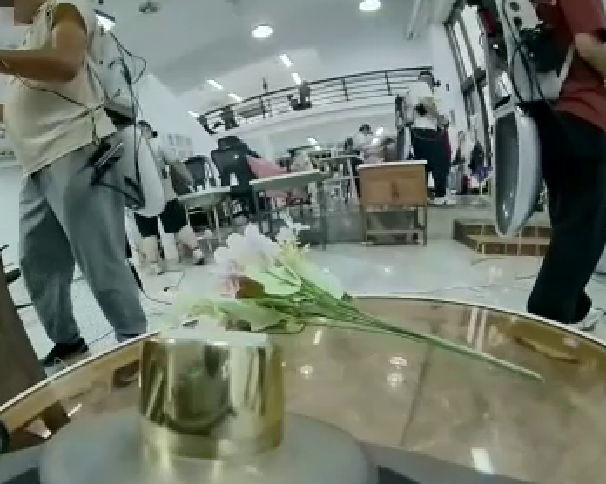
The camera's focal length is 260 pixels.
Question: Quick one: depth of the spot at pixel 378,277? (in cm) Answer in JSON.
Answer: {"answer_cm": 175}

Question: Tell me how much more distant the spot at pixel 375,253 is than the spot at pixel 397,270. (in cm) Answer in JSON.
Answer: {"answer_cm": 49}

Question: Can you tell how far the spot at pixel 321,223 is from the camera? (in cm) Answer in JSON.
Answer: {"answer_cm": 295}

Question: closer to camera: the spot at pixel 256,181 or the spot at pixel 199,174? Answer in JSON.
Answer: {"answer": "spot at pixel 256,181"}

